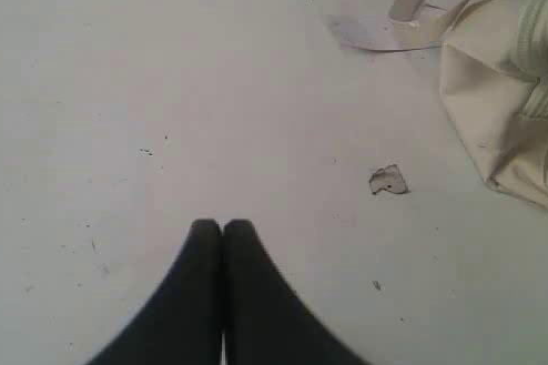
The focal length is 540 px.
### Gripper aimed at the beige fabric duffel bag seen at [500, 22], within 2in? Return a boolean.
False

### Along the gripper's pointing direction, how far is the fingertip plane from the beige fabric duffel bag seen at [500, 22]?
6.9in more.

